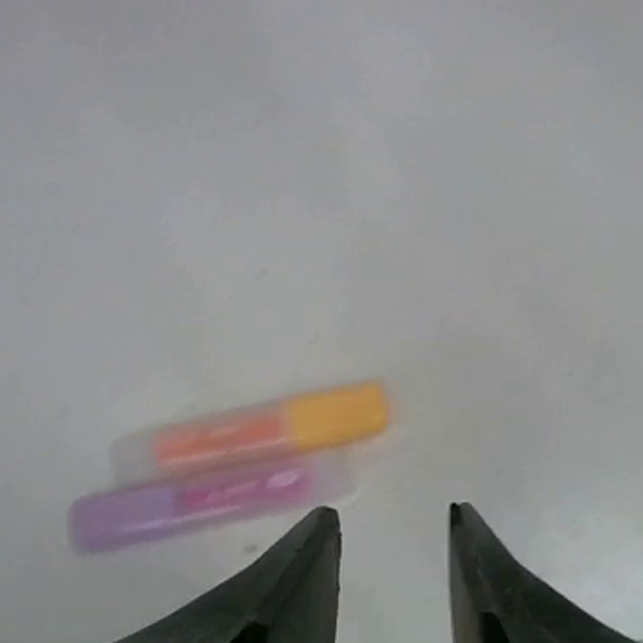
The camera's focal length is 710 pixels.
To keep a napkin apart from the marker at (136, 513), which side of the photo, right or left, should it be placed on?
right
For a viewer looking at a mirror reflection of this photo, which item sits on the left-hand side, the orange highlighter at (349, 414) or the marker at (136, 513)?
the orange highlighter
